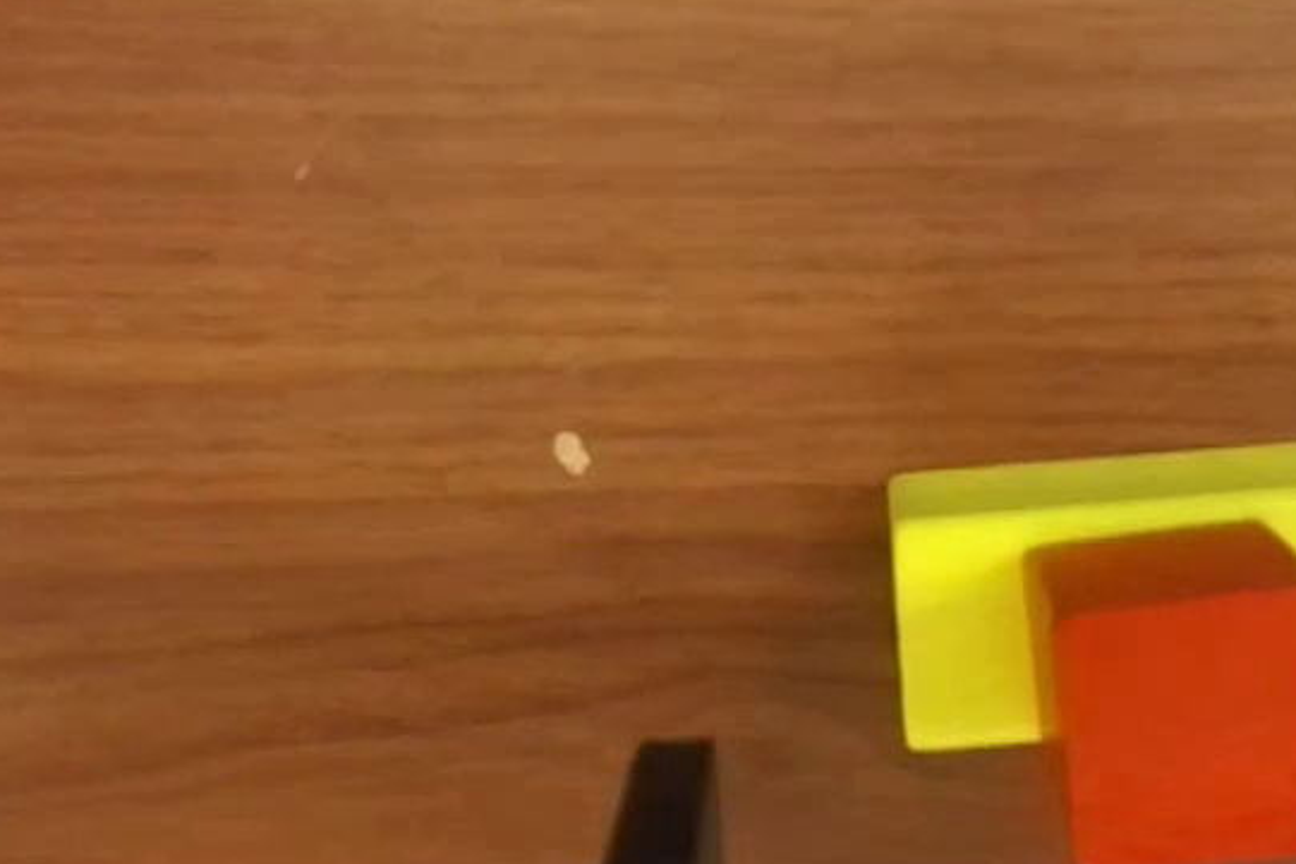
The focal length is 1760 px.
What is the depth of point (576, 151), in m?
0.228
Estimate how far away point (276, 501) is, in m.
0.240
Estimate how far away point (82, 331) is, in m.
0.234
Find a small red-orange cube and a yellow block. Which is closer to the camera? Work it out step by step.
Small red-orange cube: at (1189, 621), depth ≈ 18.1 cm
Yellow block: at (976, 520), depth ≈ 21.1 cm
Comparison: 18.1 < 21.1
Closer to the camera: small red-orange cube
